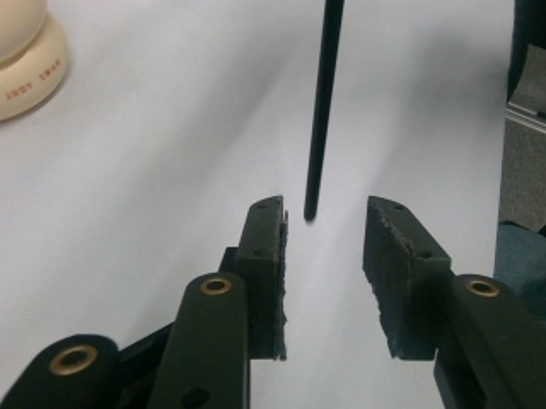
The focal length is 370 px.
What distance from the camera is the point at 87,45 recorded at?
0.839ft

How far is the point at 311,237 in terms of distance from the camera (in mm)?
199

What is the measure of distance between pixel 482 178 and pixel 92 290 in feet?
0.769

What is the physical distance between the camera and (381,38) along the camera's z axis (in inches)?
11.69

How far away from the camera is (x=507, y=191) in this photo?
3.420 feet

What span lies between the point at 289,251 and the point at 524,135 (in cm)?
129.9

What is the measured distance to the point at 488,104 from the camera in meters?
0.271

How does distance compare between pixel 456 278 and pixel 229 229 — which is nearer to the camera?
pixel 456 278

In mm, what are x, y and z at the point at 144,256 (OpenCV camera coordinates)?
(-63, 26, 185)

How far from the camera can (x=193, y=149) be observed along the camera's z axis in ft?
0.724

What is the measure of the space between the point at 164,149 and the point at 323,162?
9.3cm

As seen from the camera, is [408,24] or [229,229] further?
[408,24]

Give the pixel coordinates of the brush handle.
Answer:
(323, 111)

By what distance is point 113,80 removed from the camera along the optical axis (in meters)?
0.241

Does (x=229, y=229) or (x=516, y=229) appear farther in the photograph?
(x=516, y=229)

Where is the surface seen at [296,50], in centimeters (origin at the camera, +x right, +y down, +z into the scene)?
(1.8, -11.7, 27.7)

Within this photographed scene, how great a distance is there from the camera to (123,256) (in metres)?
0.184

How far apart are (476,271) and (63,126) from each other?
24.9cm
